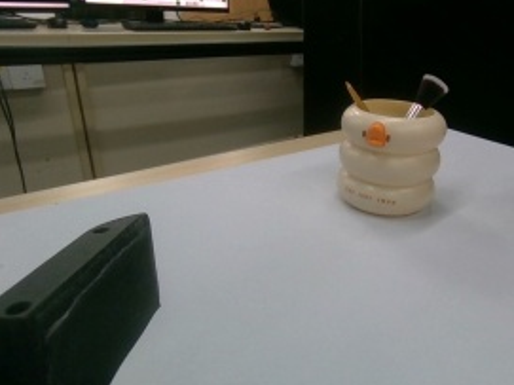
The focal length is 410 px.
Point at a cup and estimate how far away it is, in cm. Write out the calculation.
Location: (387, 146)
Edge pixels: (339, 154), (438, 160)
Span in pixels = sqrt((438 - 339)^2 + (160 - 154)^2) = 99 px
True span: about 9.5 cm
Distance from the camera = focal length * true span / span in pixels = 410 * 9.5 / 99 = 39.3 cm
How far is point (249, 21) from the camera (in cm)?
206.6
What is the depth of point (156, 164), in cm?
160.2
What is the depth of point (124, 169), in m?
1.532
